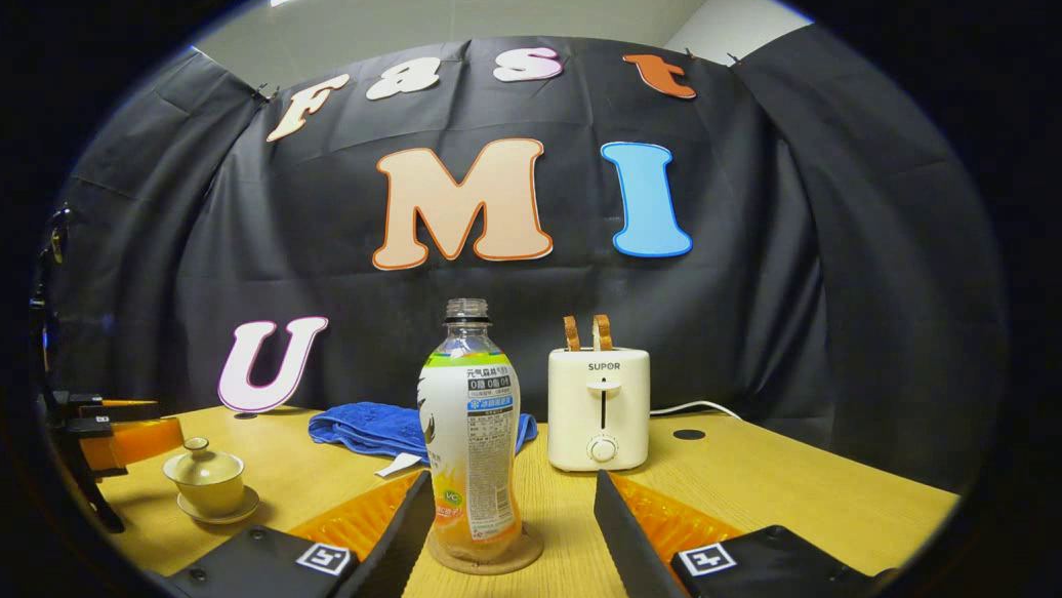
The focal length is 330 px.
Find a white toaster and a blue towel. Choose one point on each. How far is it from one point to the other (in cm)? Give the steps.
White toaster: at (596, 377), depth ≈ 36.8 cm
Blue towel: at (372, 427), depth ≈ 53.2 cm
Difference in the image plane ≈ 37.9 cm
Depth difference = 53.2 − 36.8 = 16.4 cm
Total distance = √(difference in the image plane² + depth difference²) = √(37.9² + 16.4²) = 41.3 cm
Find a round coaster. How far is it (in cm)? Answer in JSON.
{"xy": [523, 552], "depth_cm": 21.1}
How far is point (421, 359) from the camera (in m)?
0.771
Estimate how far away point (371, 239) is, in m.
0.740
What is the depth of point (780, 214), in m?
0.626
